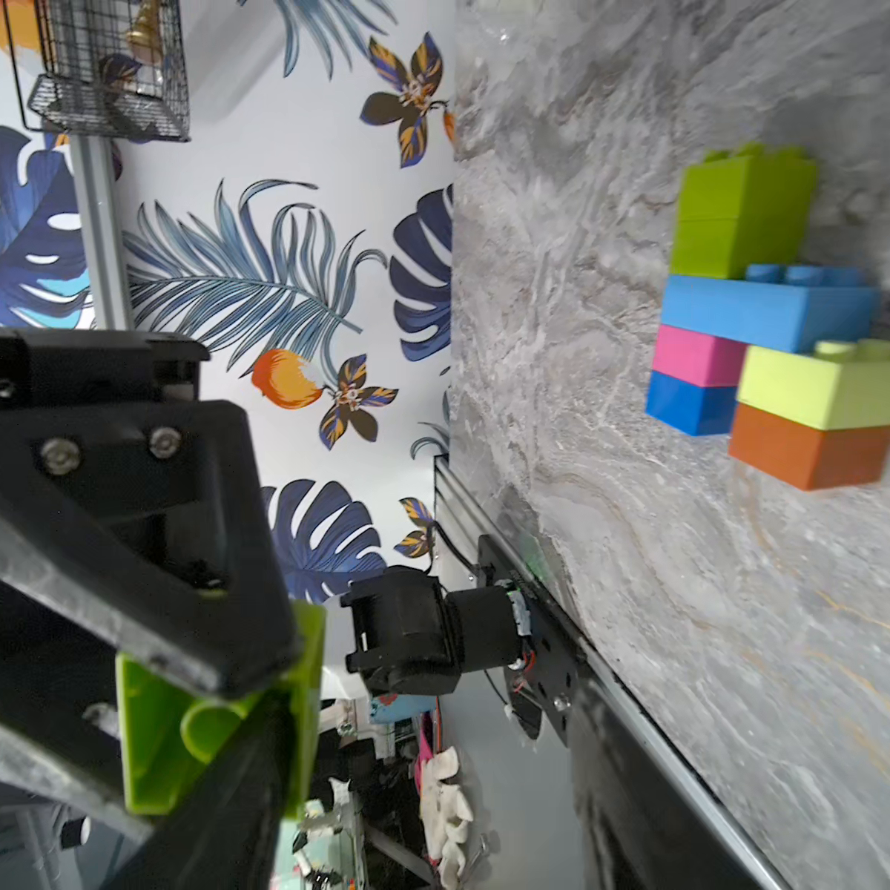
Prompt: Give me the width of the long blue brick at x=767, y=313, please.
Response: ~27 mm.

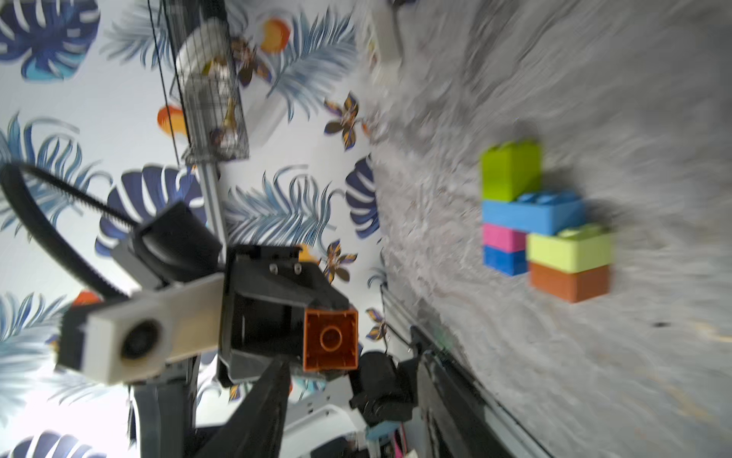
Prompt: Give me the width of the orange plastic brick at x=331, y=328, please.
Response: ~30 mm.

